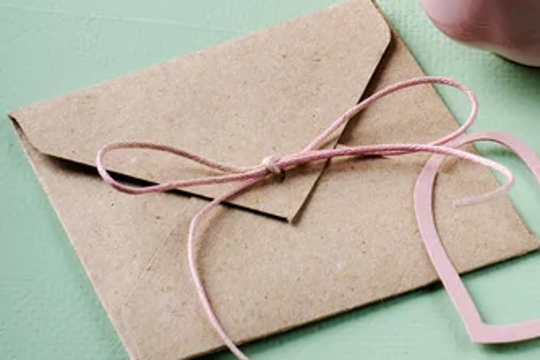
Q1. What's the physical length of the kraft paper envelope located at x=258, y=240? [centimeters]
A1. around 11.5 cm

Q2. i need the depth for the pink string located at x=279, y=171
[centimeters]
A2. Estimated at 58.3 cm.

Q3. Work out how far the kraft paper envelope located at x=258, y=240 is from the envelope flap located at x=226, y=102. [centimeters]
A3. Close to 4.6 cm.

